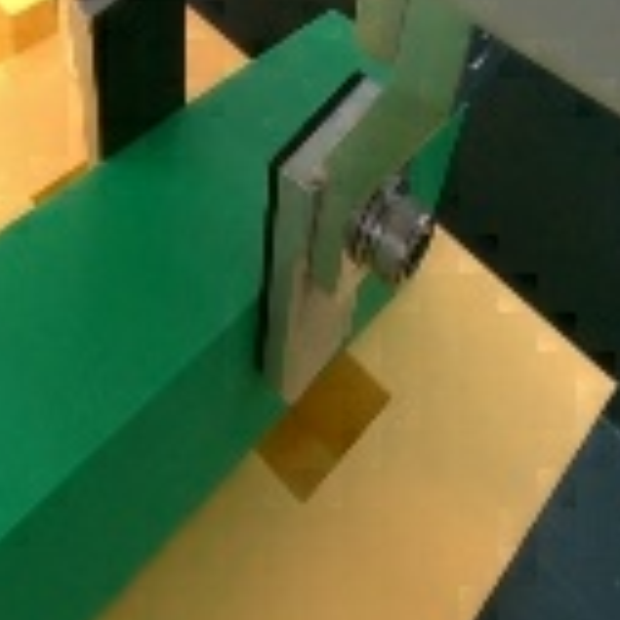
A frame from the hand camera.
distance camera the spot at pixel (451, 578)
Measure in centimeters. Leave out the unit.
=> 15.5
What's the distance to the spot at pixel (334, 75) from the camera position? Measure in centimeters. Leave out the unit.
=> 16.7
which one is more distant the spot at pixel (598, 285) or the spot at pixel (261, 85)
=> spot at pixel (598, 285)
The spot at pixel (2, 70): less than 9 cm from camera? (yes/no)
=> no
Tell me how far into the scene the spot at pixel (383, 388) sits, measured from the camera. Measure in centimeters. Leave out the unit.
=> 17.7
